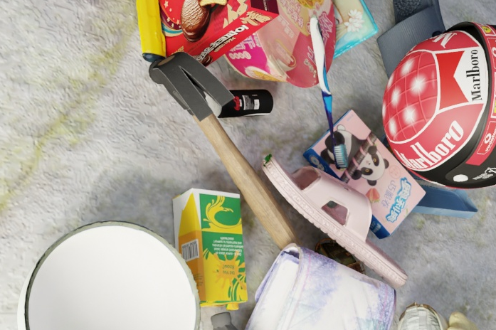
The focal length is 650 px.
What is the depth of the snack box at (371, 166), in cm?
85.7
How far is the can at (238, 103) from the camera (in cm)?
76.3
